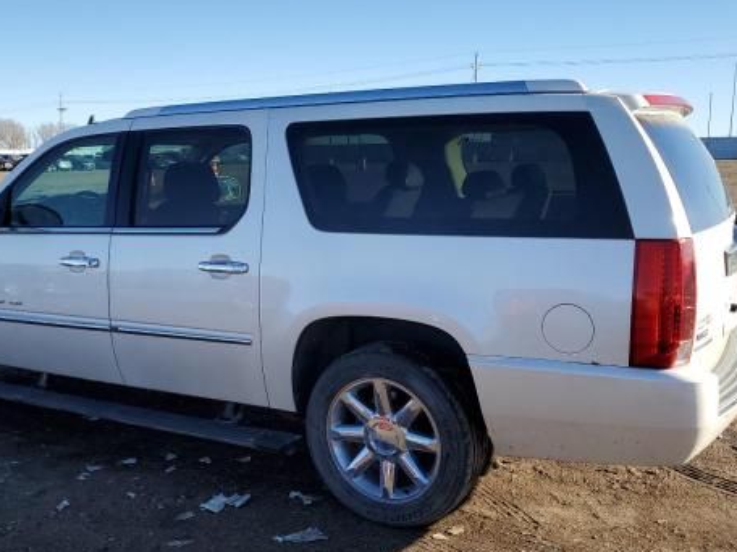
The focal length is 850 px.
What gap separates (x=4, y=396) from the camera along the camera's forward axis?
5.14 meters

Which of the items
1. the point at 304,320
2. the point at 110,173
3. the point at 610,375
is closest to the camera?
the point at 610,375

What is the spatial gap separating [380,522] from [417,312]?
103 cm

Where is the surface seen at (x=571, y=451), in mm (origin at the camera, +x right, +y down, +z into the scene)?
(852, 739, 3635)

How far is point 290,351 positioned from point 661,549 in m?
1.89

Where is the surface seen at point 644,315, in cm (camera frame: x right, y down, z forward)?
(106, 15, 333)

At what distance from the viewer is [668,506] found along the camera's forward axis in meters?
4.26

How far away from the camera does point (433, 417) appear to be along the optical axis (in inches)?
150

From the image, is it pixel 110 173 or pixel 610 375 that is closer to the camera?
pixel 610 375

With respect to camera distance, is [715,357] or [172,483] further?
[172,483]

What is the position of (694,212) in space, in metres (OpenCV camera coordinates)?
(1.36, -0.27, 3.63)

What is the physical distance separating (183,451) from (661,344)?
287 cm

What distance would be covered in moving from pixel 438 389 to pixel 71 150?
2.74 metres

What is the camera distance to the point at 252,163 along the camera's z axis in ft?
14.0

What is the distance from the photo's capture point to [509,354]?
11.7ft

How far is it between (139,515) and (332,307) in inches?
55.3

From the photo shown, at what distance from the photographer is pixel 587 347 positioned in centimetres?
344

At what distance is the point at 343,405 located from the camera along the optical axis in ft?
13.4

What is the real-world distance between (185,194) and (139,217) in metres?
0.32

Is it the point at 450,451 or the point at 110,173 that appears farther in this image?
the point at 110,173

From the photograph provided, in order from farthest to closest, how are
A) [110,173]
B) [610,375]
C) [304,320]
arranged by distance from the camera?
[110,173], [304,320], [610,375]

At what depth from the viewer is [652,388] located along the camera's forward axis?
11.0ft

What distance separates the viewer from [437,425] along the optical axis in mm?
3818
